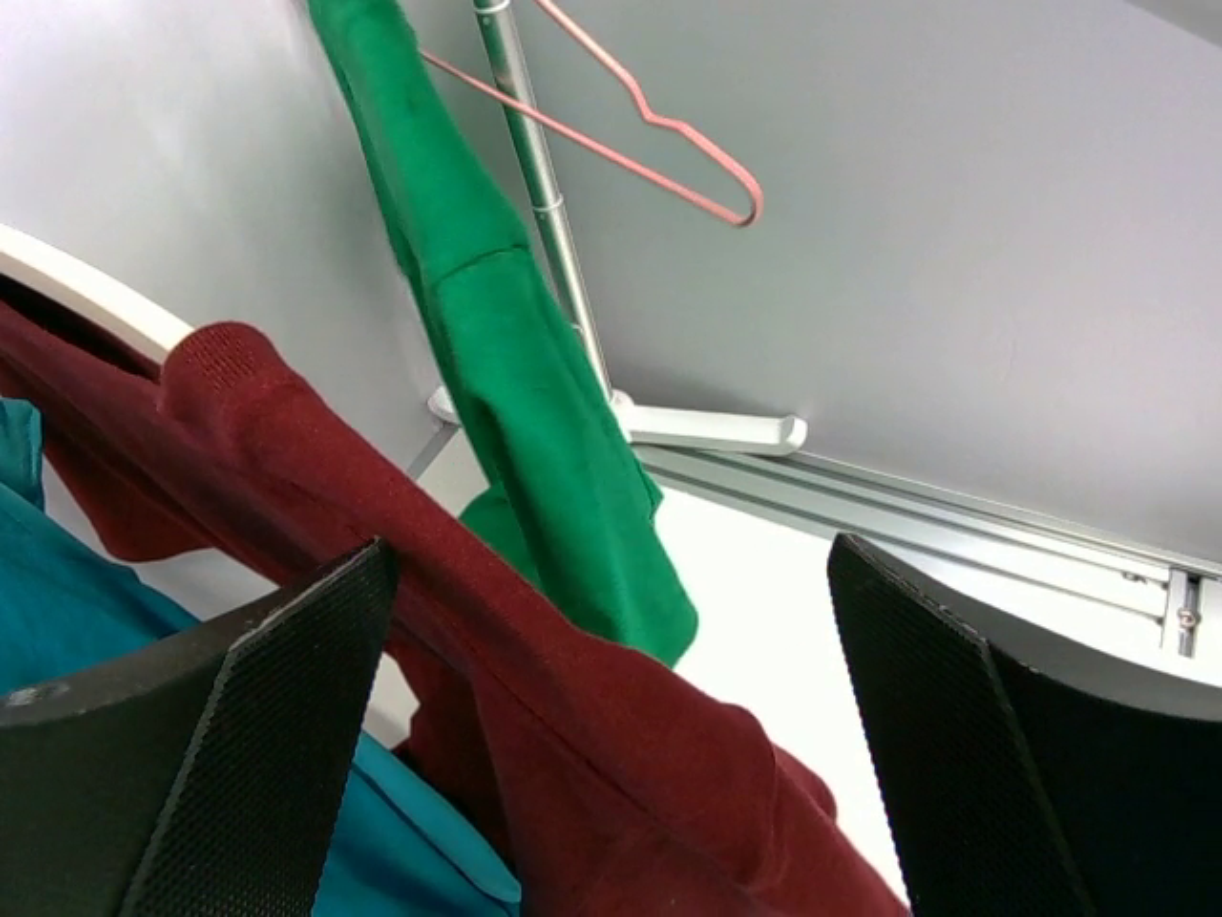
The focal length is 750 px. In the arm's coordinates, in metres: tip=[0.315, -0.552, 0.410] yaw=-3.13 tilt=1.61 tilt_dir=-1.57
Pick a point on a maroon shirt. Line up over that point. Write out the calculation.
Maroon shirt: at (478, 650)
Where the gripper would land: below the picture
Gap right in the picture ≈ -0.028 m
Gap up in the picture ≈ -0.015 m, after correcting for the viewing angle (in raw pixels, the point is above the landing spot)
Picture right, in the arm's axes = (cos(yaw), sin(yaw)) = (cos(-3.13), sin(-3.13)) = (-1.000, -0.012)
Picture up, in the arm's axes = (-sin(yaw), cos(yaw)) = (0.012, -1.000)
Move = gap right × picture right + gap up × picture up = -0.028 × (-1.000, -0.012) + (-0.015) × (0.012, -1.000) = (0.028, 0.015) m
Target = tip + move = (0.315, -0.552) + (0.028, 0.015) = (0.343, -0.537) m
Distance to move = √(0.028² + 0.015²) = 0.032 m
Lined up already (within 0.02 m)? 0.032 ≥ 0.02, so no
